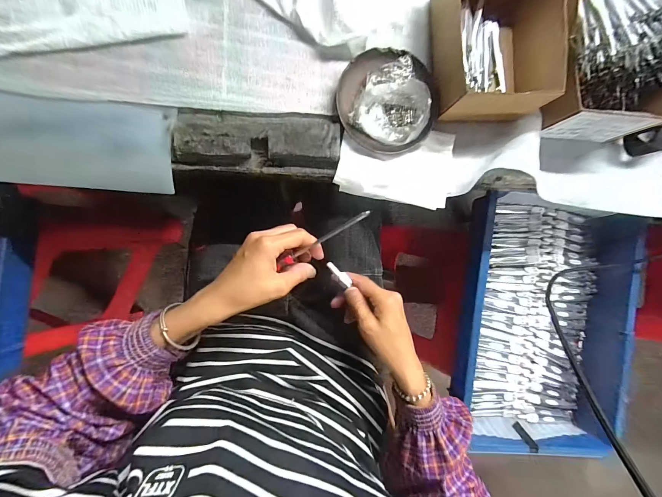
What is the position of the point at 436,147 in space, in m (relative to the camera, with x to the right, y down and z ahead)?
(0.127, -0.121, 0.356)

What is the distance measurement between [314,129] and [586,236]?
54.3 centimetres

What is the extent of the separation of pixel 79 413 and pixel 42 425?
0.078 feet

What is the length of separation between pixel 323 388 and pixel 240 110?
0.345 metres

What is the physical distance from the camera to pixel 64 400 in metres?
0.260

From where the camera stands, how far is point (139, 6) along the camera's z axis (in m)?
0.318

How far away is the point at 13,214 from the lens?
39.2 cm

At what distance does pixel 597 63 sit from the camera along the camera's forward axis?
30.4cm

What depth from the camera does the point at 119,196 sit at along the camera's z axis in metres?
0.658

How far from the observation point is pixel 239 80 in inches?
13.18

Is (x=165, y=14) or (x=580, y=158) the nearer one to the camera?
(x=165, y=14)

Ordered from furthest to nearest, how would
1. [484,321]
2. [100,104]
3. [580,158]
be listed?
[484,321] > [580,158] > [100,104]

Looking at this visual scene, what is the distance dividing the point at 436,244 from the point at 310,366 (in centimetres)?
62.6

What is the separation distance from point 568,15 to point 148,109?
459mm

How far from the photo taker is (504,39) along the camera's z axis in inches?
14.41

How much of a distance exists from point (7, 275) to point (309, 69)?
48.1 centimetres

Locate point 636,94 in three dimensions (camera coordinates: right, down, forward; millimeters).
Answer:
(350, -176, 338)

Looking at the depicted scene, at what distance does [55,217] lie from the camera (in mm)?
549

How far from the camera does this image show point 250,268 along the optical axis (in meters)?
0.295

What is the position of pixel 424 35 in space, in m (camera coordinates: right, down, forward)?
(0.111, -0.255, 0.354)

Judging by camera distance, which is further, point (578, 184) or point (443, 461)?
point (578, 184)

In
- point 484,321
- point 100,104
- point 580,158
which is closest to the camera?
point 100,104

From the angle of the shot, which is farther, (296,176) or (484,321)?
(484,321)
